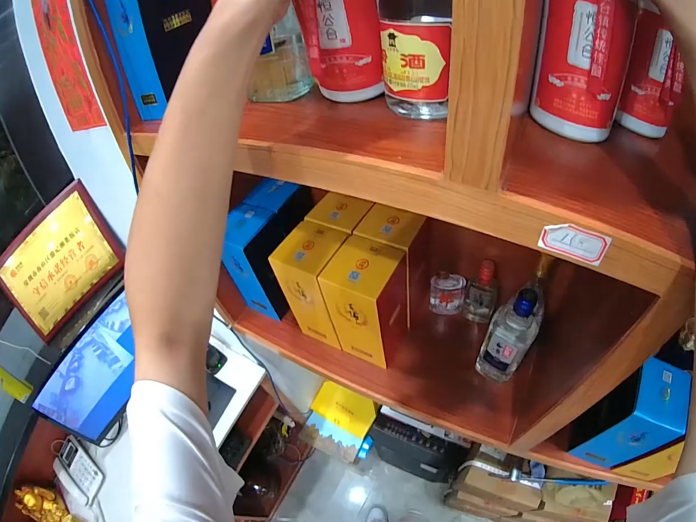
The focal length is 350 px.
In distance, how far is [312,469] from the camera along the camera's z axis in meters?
1.49

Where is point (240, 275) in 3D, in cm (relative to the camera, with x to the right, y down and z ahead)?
(-21.1, 2.5, 65.4)

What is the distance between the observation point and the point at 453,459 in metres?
0.93

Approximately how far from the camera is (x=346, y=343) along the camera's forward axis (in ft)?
2.04

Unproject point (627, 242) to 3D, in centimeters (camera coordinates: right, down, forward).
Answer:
(15.8, -1.4, 15.0)

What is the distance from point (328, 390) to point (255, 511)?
669 millimetres

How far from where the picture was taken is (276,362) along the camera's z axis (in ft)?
3.38

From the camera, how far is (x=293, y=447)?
4.657ft

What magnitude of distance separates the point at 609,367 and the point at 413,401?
0.42 meters

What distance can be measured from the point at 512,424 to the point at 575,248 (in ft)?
1.57

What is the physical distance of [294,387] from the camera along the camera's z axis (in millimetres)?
1173

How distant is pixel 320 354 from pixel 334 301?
0.22 meters

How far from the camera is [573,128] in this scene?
8.47 inches

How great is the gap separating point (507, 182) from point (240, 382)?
35.22 inches

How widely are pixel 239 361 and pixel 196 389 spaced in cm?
76.0

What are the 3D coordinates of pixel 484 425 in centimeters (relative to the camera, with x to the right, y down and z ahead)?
(23.3, 28.7, 51.8)

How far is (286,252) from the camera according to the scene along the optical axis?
1.781ft

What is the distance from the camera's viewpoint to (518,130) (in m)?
0.24
